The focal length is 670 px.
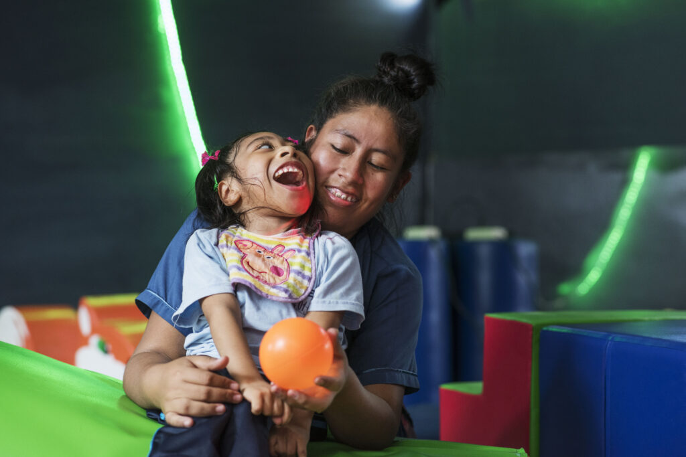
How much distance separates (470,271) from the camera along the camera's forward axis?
3326mm

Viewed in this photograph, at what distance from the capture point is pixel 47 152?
184cm

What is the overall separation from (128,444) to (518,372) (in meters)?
0.90

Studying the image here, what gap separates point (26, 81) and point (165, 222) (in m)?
0.60

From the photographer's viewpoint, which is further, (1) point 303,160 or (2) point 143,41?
(2) point 143,41

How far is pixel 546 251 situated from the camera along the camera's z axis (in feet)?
12.8

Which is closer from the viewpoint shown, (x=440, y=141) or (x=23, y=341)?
(x=23, y=341)

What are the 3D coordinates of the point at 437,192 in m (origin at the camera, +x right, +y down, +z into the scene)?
(0.58, -0.22, 4.13)

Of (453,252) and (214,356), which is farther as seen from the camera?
(453,252)

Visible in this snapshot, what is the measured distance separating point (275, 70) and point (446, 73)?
1.84m

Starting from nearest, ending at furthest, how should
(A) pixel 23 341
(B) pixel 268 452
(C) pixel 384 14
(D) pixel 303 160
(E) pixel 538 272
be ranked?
1. (B) pixel 268 452
2. (D) pixel 303 160
3. (A) pixel 23 341
4. (C) pixel 384 14
5. (E) pixel 538 272

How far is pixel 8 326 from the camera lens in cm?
179

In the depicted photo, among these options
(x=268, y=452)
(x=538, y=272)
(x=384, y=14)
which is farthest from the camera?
(x=538, y=272)

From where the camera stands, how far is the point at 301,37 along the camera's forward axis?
8.48ft

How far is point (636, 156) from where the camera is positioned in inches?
143

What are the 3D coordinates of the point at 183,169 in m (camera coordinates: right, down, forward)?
(-0.52, -0.19, 2.17)

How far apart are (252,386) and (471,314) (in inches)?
102

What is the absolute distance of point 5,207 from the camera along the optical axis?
176 centimetres

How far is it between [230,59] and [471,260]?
163 cm

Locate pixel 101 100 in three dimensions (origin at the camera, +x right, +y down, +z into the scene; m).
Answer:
(-0.70, -0.38, 1.95)

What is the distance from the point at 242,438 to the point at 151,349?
0.30m

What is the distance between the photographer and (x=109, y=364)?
79.8 inches

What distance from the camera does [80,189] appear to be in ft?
6.34
